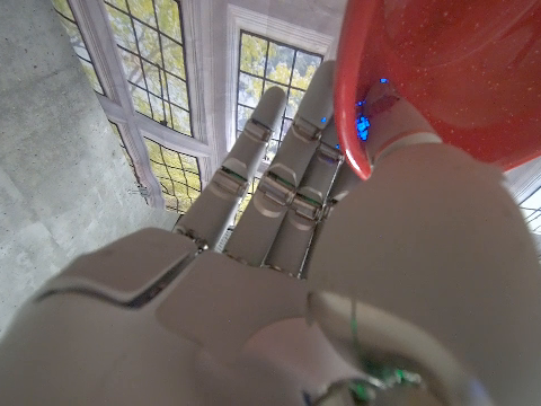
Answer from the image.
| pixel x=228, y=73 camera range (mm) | 548 |
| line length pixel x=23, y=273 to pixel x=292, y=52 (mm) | 921 |
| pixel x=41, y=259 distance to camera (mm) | 819 |
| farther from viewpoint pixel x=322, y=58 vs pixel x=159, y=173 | pixel x=159, y=173 |
